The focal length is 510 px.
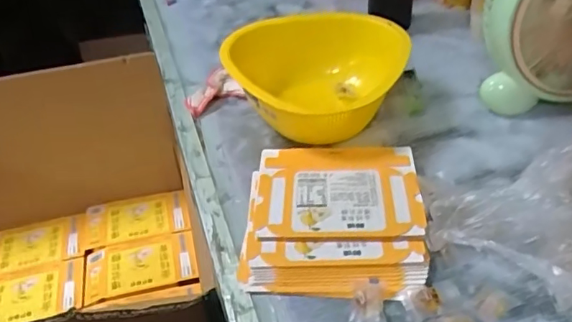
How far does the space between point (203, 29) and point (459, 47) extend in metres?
0.477

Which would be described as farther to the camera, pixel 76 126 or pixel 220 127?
pixel 76 126

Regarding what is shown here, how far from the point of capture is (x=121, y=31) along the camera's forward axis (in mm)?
1615

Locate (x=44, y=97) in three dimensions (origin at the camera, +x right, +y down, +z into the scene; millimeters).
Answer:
(-354, -93, 756)

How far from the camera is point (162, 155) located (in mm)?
900

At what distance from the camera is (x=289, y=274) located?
0.481 metres

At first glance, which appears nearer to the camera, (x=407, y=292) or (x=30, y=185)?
(x=407, y=292)

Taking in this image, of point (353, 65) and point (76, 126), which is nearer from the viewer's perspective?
point (353, 65)

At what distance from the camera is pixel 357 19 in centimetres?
71.3

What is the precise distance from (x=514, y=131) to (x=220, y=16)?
597mm

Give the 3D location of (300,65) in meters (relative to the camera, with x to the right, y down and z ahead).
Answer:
(0.021, -0.134, 0.724)

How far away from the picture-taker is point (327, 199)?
1.760ft

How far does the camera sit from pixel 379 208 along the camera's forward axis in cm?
52.1

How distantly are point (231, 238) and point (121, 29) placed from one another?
4.164ft

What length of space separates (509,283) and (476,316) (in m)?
0.060

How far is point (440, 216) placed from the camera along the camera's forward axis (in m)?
0.484

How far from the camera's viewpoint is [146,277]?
77.8cm

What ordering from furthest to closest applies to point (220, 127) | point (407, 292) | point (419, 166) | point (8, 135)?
point (8, 135) → point (220, 127) → point (419, 166) → point (407, 292)

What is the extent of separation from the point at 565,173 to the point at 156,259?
589 millimetres

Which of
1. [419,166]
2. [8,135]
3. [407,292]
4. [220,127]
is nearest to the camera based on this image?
[407,292]

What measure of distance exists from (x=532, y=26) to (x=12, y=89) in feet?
2.341

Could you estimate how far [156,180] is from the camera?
923mm

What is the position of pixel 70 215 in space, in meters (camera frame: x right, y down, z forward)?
(-0.372, 0.095, 0.889)
